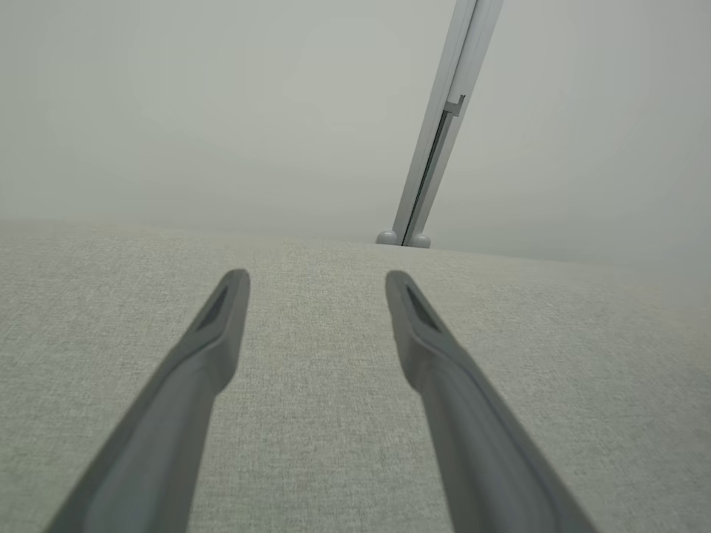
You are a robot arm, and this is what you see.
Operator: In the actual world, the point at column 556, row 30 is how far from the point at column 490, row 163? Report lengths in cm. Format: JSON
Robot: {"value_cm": 22.9}
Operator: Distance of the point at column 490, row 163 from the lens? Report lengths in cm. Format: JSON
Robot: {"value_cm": 69.8}
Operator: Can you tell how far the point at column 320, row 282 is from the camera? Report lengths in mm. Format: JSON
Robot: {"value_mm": 325}
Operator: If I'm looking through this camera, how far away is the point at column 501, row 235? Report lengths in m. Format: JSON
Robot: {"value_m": 0.792}
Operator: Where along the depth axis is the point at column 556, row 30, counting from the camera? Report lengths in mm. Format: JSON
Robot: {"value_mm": 582}
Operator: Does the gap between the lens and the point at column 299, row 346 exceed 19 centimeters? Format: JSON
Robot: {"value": true}
